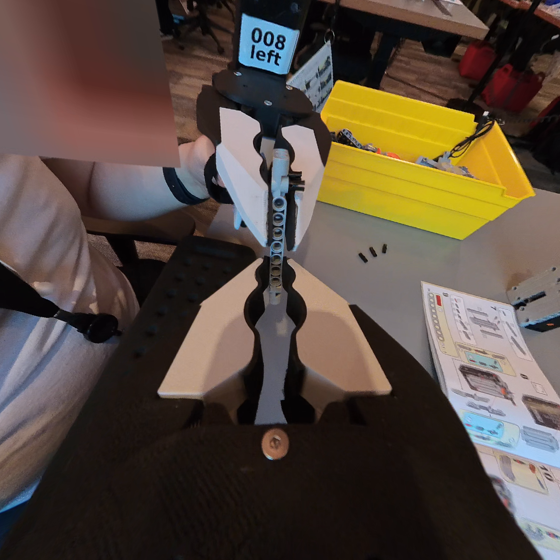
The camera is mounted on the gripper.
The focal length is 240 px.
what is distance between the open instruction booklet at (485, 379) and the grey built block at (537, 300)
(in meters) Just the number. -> 0.141
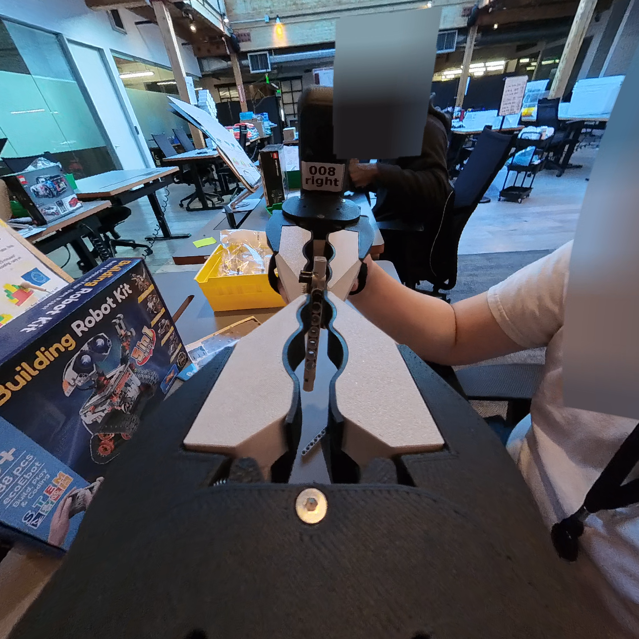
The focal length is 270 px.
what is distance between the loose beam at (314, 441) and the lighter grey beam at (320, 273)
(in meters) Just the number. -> 0.315
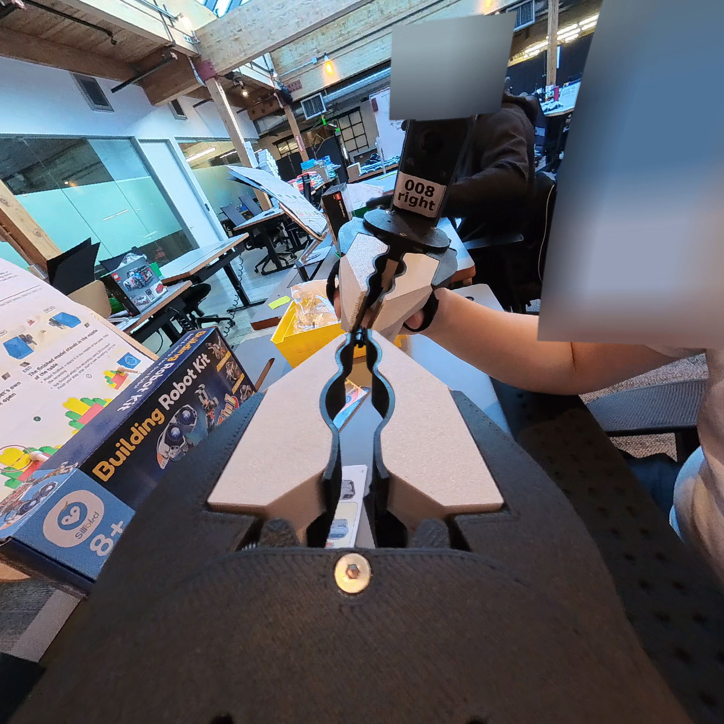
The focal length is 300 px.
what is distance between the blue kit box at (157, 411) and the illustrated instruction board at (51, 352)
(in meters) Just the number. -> 0.196
